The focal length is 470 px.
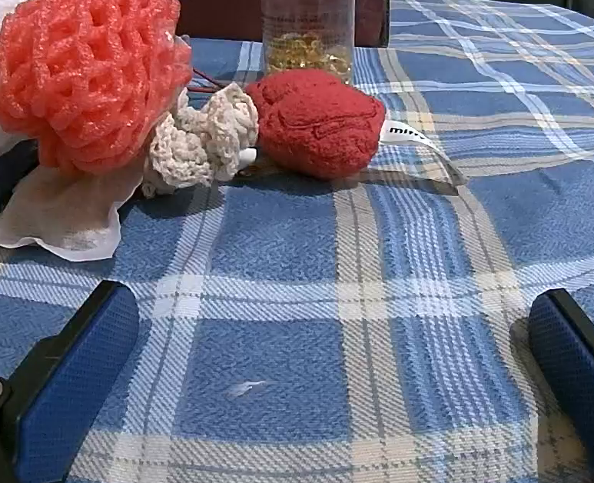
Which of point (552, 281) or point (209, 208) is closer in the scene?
point (552, 281)

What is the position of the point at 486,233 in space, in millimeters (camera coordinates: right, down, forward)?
(57, -1, 136)

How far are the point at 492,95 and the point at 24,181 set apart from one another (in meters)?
0.219

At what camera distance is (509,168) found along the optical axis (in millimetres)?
168

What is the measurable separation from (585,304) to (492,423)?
0.048 m

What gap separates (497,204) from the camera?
0.487ft

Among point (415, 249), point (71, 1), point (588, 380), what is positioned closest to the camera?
point (588, 380)

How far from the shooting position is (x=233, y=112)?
143 mm

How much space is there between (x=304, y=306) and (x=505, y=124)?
0.140 metres

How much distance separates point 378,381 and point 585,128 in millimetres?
177

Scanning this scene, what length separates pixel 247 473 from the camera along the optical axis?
0.082 meters

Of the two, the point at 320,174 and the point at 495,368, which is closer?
the point at 495,368

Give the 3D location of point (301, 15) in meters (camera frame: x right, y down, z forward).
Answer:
(0.001, -0.097, 0.188)

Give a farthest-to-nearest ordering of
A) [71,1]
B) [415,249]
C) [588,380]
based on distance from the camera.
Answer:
[415,249] → [71,1] → [588,380]

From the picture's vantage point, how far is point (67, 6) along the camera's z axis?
0.097 m

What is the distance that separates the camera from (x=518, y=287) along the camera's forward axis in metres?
0.118

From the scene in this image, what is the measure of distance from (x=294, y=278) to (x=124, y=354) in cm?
4.7

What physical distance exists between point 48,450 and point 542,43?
1.321ft

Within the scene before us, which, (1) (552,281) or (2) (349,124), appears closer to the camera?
(1) (552,281)

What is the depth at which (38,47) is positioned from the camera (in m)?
0.092

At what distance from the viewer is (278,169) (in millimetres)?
164

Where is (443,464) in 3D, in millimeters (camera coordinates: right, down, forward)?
(27, 45, 82)

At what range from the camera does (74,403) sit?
0.082 meters
